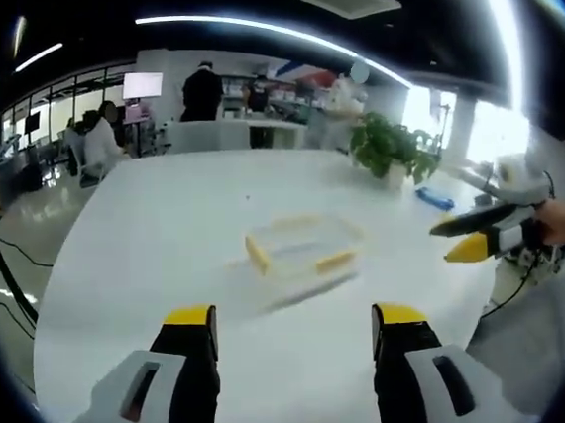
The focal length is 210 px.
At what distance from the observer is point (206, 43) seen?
10.267 ft

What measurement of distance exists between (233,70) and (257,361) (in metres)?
5.151

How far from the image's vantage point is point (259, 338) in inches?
9.04

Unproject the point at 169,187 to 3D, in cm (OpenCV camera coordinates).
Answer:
(-37.0, -7.6, 61.8)

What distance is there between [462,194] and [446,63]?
4083 mm

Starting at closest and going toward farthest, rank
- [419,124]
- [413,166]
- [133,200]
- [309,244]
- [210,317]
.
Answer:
1. [210,317]
2. [309,244]
3. [133,200]
4. [413,166]
5. [419,124]

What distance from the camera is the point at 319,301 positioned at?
0.957ft

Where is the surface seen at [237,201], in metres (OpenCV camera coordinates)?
(-0.124, -0.027, 0.570)

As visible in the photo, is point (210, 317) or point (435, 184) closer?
point (210, 317)

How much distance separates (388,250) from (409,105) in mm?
5452

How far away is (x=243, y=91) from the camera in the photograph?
13.877 feet

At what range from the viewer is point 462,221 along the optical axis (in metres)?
0.214

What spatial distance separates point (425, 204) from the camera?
0.685 m

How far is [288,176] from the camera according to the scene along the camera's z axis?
80.5 cm

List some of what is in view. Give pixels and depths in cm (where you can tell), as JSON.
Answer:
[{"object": "clear plastic food container", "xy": [301, 246]}, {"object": "potted plant", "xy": [393, 147], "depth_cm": 66.3}, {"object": "white table", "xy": [169, 228], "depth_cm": 42.1}]

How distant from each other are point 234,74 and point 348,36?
103.05 inches

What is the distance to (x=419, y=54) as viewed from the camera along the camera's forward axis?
271.7cm

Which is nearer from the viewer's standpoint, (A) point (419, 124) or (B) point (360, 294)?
(B) point (360, 294)
